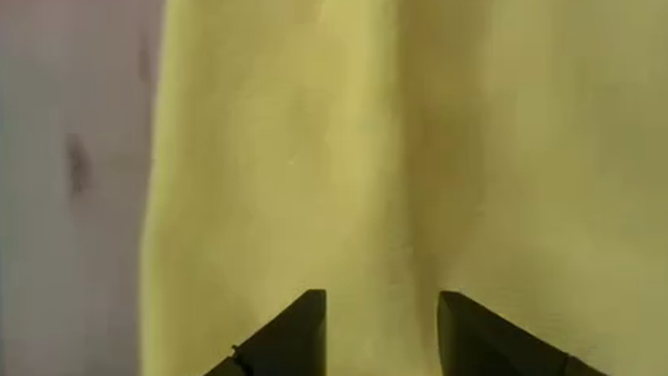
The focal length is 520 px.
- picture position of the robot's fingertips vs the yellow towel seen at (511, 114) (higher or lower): lower
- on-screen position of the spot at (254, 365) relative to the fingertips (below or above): below
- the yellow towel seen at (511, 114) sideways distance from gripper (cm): right: 3.5
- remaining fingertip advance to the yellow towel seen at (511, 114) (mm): 38
